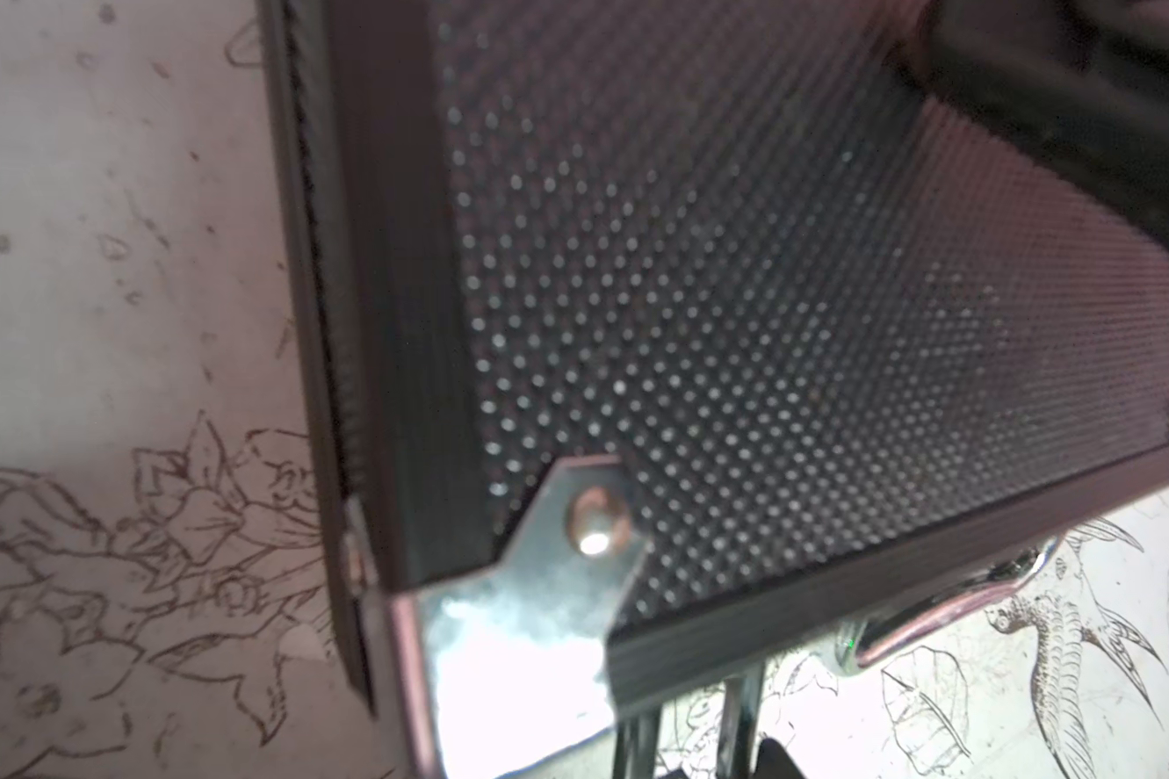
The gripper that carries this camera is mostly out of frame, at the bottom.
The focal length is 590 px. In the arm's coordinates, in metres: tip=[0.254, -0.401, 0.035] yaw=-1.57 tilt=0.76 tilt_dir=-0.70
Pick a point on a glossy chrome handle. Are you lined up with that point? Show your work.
Glossy chrome handle: pixel (855, 656)
Going straight down, the gripper lands at: (623, 769)
Offset right in the image ≈ 0.082 m
Offset up in the image ≈ 0.001 m
Image right, in the arm's axes = (cos(yaw), sin(yaw)) = (cos(-1.57), sin(-1.57)) = (0.001, -1.000)
Image up, in the arm's axes = (-sin(yaw), cos(yaw)) = (1.000, 0.001)
Move = offset right × image right + offset up × image up = 0.082 × (0.001, -1.000) + 0.001 × (1.000, 0.001) = (0.001, -0.082) m
Goal = tip + move = (0.254, -0.401) + (0.001, -0.082) = (0.255, -0.483) m
Length of the move = √(0.001² + (-0.082)²) = 0.082 m
Lined up (within 0.02 m)? 0.082 ≥ 0.02, so no
